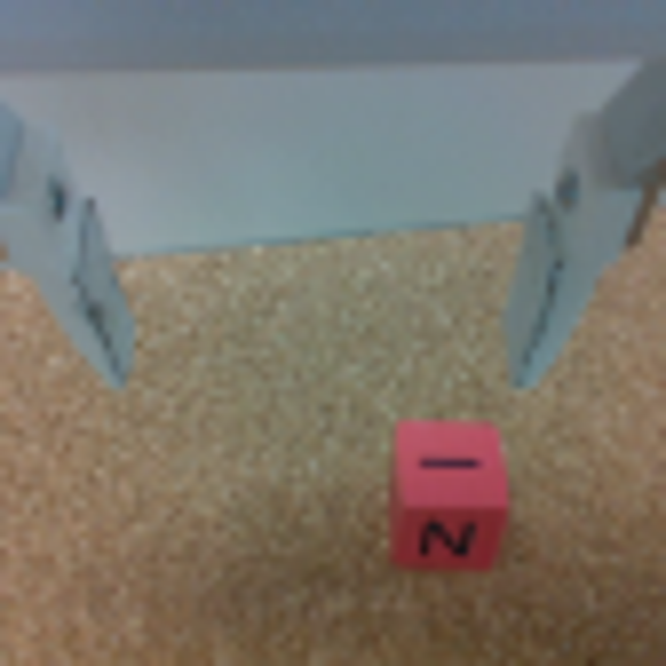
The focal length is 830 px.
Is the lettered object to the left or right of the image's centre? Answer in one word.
Right
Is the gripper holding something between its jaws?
No, it's empty.
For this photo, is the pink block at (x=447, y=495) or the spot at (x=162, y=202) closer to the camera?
pink block at (x=447, y=495)
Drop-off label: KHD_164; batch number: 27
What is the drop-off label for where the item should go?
The drop-off label is KHD_164.
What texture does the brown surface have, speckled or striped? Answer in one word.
Speckled
